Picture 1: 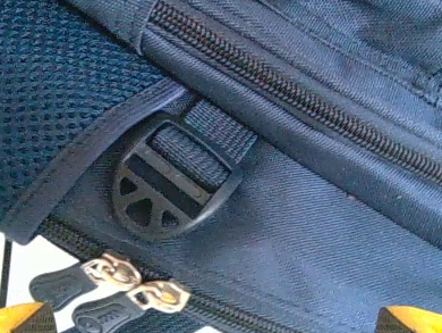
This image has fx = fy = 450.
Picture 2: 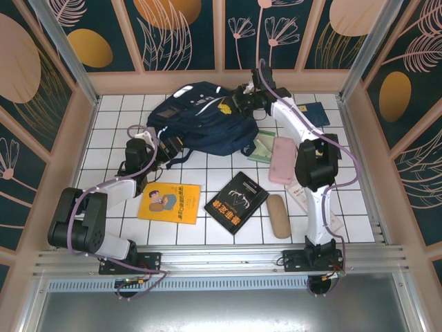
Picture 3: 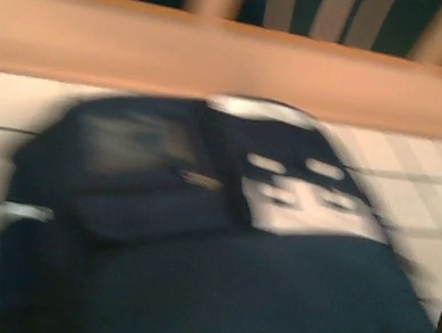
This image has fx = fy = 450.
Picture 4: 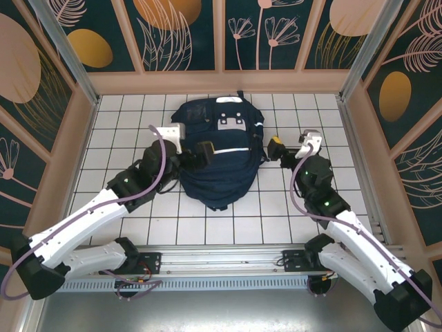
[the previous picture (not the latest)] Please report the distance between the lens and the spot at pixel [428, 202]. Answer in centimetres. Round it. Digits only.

63

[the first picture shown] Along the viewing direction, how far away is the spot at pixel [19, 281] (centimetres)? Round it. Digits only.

19

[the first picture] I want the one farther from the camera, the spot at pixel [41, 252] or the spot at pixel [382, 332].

spot at pixel [41, 252]

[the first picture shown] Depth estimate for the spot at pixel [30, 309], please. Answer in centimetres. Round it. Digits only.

8

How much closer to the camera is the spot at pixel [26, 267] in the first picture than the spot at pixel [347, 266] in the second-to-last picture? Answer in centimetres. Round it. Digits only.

14

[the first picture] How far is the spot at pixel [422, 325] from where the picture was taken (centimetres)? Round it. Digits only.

8

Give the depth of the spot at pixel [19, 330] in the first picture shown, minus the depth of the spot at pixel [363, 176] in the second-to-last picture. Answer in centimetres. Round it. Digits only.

-55

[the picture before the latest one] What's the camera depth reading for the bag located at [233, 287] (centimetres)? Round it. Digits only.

29

